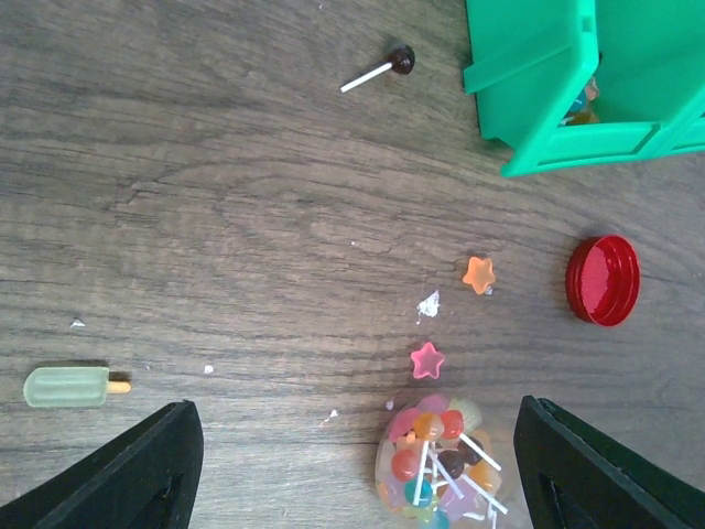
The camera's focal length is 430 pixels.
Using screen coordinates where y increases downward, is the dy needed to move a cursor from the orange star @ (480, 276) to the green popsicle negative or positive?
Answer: positive
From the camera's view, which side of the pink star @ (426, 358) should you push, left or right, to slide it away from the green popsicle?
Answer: left
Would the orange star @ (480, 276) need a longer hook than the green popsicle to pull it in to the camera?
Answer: yes
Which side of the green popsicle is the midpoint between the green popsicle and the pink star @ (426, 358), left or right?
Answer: right
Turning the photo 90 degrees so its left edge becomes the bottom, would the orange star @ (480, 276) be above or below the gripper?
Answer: above
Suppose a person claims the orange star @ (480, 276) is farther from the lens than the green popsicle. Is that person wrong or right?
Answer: right
